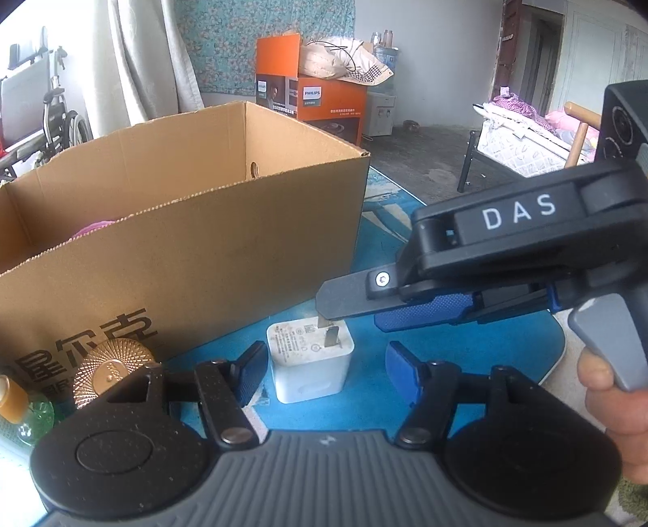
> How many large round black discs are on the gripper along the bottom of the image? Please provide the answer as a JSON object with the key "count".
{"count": 2}
> Could you work out the distance between the white charger plug at (310, 359) and the open cardboard box at (182, 251), in inches? No need to be exact. Number only.
3
> Looking at this photo, what's the depth of point (395, 103), in inches? No need to be exact. Number only.
90
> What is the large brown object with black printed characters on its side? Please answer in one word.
Box
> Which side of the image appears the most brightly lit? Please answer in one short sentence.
The left side of the image appears the most brightly lit.
> Does point (188, 397) appear deeper in the image than the open cardboard box at (182, 251)?
no
